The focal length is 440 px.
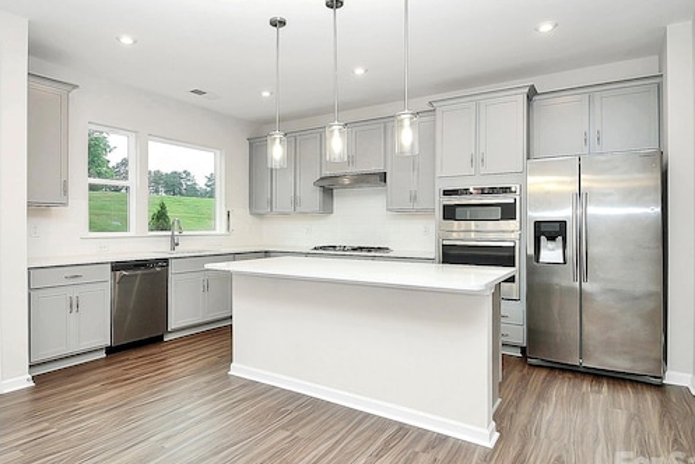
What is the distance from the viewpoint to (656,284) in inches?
140

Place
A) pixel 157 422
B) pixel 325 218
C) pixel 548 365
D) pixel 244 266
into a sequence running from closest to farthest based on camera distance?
pixel 157 422 → pixel 244 266 → pixel 548 365 → pixel 325 218

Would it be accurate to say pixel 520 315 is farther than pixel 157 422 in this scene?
Yes

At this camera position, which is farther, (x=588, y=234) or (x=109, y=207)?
(x=109, y=207)

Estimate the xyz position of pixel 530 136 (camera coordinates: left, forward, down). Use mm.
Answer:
(-1753, 4450, -924)

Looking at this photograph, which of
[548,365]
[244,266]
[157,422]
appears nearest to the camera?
[157,422]

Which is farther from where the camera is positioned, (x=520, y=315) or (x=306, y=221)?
(x=306, y=221)

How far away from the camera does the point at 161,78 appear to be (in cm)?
447

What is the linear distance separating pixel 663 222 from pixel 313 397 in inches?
120

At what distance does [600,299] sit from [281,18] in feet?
10.8

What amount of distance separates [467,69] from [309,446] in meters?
3.64

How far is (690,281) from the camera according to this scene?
3519 millimetres

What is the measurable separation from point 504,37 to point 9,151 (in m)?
3.86

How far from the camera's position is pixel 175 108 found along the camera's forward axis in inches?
207

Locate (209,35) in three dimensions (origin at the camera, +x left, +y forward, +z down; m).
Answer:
(1.11, 3.45, -1.56)

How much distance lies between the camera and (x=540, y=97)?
14.4 ft

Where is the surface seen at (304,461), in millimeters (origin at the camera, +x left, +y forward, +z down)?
(231, 2288, 1200)

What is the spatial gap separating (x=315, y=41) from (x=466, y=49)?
1304 mm

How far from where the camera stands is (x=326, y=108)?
578 centimetres

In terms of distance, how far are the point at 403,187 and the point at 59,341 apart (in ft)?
12.3

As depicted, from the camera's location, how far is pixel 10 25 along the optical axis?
9.87 ft

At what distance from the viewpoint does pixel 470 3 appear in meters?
3.08

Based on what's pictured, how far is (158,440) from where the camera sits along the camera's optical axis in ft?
7.98
